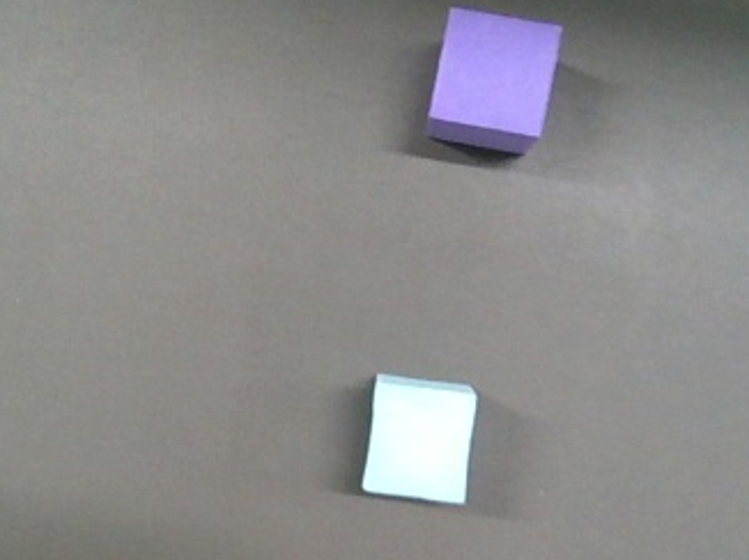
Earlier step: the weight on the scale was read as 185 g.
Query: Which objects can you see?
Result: There is a purple block and a pale blue, nearly white block.
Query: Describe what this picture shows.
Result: Two blocks, one purple and one very pale blue, sit apart on a plain grey-brown surface.
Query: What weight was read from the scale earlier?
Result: The scale read 185 g.
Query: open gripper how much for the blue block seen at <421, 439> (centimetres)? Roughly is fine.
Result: Just about 6 centimeters.
